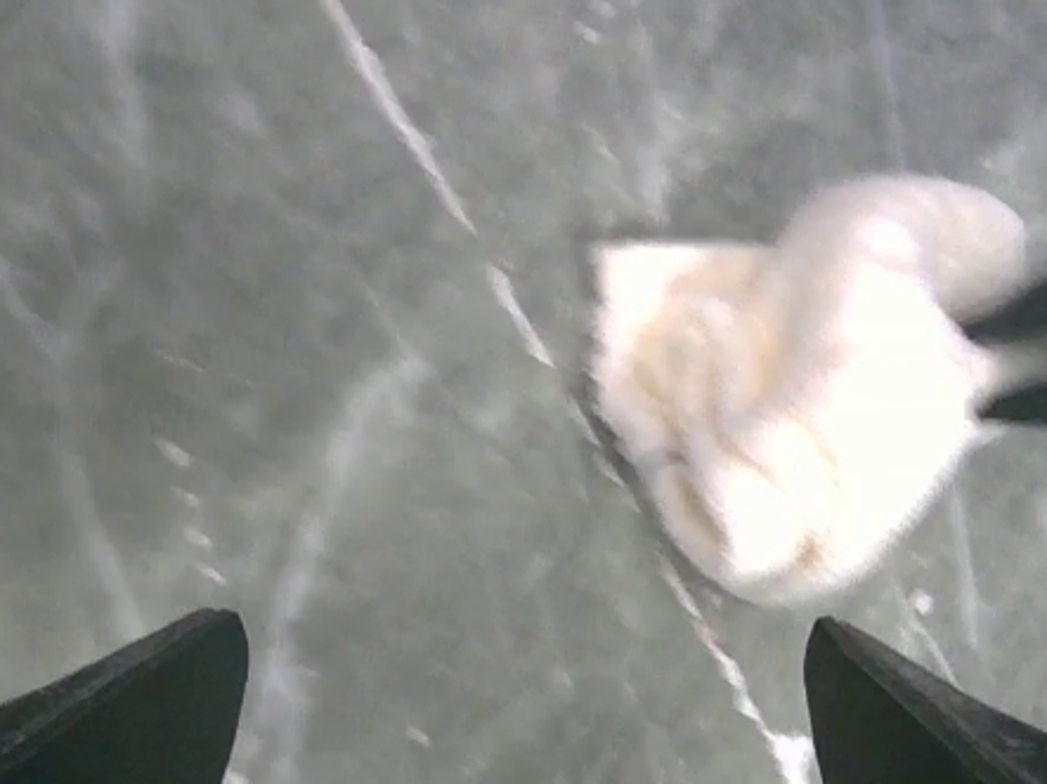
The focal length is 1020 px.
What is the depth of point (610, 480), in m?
0.308
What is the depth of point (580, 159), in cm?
30.2
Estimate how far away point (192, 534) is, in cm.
24.8
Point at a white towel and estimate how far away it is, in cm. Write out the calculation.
Pixel: (792, 376)
Edges: (619, 445), (985, 349)
Apparent size = √((985 − 619)² + (445 − 349)²) = 378 px
Physical size ≈ 10.5 cm
Depth = focal length × physical size / apparent size = 1020 × 10.5 / 378 = 28.3 cm
